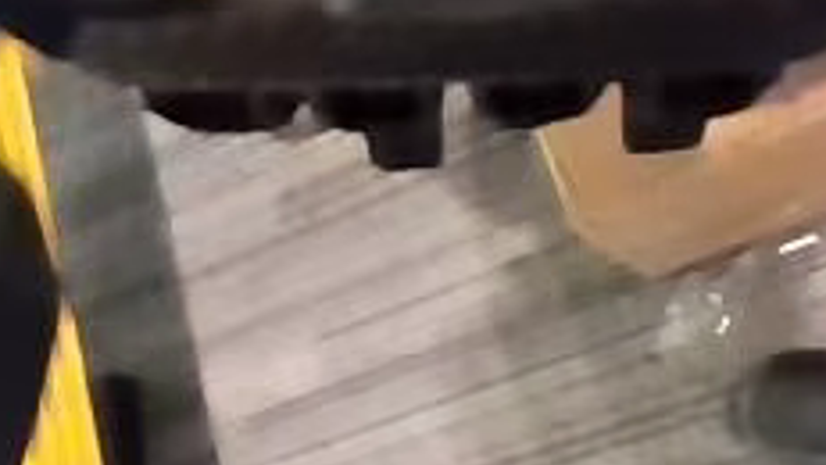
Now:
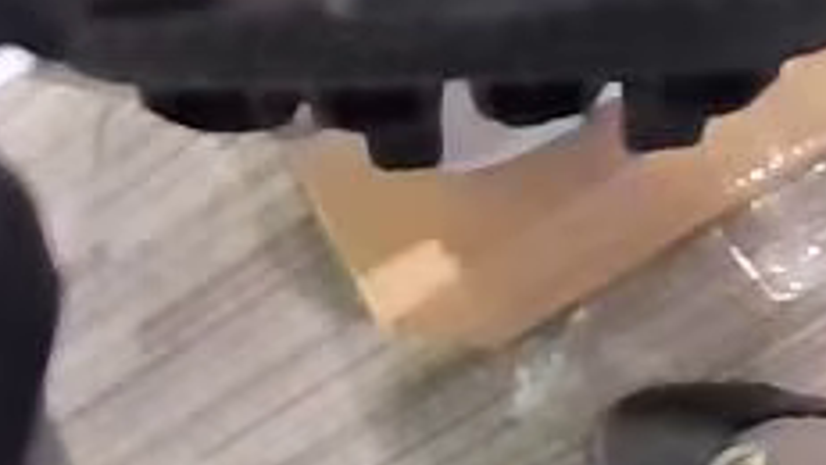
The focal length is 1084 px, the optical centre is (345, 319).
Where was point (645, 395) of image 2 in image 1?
[803, 354]
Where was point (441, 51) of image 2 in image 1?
on the gripper
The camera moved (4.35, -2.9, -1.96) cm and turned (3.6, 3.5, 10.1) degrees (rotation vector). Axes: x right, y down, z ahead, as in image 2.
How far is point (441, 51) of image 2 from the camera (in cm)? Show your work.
In image 1: it moves with the camera, so can't triangulate
Estimated depth ≈ 7.1 cm
